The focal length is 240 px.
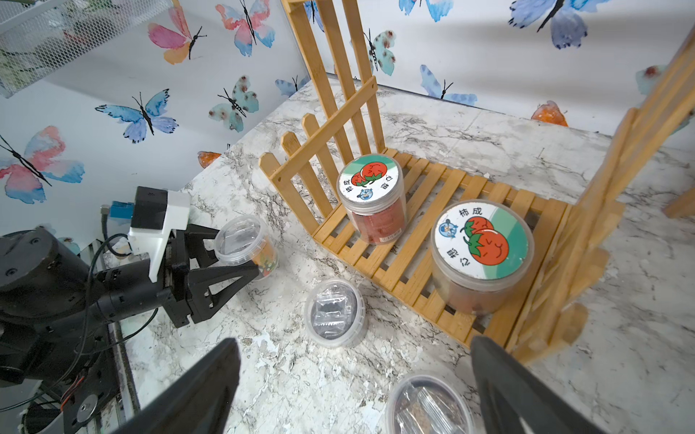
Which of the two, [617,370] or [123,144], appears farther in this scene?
[123,144]

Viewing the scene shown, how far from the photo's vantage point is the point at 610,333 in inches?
9.56

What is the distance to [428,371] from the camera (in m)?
0.267

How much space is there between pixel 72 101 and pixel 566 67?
2.884ft

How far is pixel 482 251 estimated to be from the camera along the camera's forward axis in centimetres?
21.4

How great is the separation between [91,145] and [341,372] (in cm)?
66.7

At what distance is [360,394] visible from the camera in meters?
0.273

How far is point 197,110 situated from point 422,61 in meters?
0.562

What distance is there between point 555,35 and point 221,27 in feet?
2.240

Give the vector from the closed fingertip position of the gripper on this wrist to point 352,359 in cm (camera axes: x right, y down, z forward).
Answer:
(0.4, 11.2, 19.9)

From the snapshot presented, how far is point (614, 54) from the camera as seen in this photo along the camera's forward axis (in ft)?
1.053

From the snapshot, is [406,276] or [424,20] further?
[424,20]

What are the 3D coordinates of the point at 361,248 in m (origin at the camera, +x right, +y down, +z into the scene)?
(0.018, 0.045, 0.351)

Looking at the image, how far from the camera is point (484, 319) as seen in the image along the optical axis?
266 mm

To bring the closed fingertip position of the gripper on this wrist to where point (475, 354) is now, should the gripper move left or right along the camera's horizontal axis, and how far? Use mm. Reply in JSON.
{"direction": "right", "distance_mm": 50}

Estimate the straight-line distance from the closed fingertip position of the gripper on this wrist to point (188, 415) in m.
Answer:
0.053

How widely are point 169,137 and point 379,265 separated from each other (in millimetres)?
615

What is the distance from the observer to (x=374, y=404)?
0.264 meters

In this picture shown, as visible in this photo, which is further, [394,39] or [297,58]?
[297,58]

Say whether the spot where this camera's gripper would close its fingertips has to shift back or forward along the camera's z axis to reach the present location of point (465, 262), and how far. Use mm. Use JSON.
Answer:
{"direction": "forward", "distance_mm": 117}

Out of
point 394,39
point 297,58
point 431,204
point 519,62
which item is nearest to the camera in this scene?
point 431,204

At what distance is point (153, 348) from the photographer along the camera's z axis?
37.7 cm

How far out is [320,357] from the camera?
305 millimetres

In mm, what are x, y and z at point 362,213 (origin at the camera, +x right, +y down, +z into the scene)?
(17, -2, 292)

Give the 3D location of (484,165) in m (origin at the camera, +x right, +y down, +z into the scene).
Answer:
(0.220, -0.077, 0.397)

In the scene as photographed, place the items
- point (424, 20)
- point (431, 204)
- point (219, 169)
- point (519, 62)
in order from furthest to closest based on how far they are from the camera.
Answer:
1. point (219, 169)
2. point (424, 20)
3. point (519, 62)
4. point (431, 204)

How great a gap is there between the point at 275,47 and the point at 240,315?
26.54 inches
